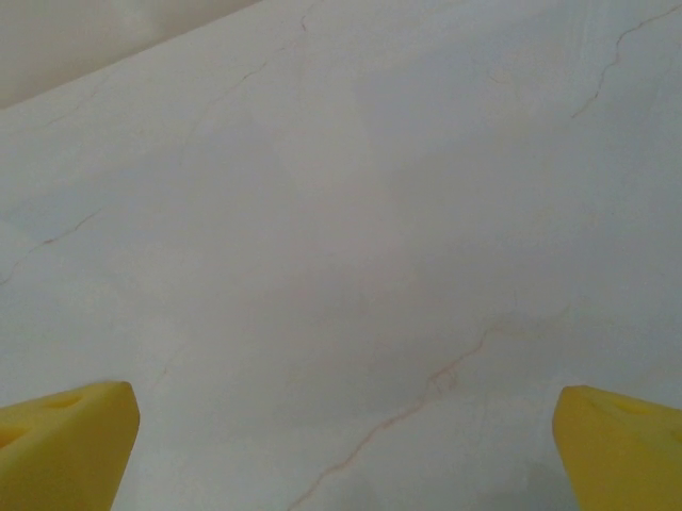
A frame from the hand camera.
Need depth of the surface at 439,139 from the camera. A rough figure will do. Say it as you would aloud. -> twenty-three centimetres
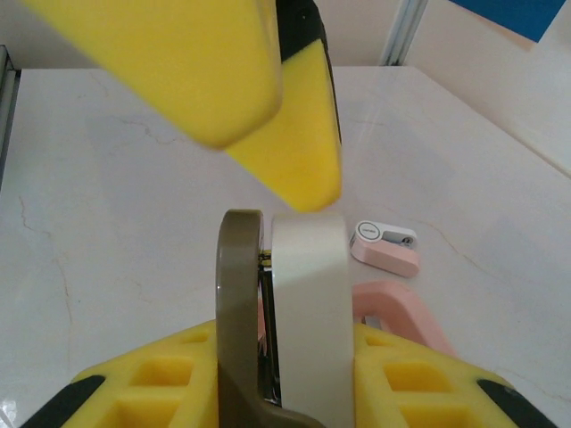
Need depth of the surface at 295,258 from the camera. A rough figure will do. Say it as you would aloud. -> seven centimetres
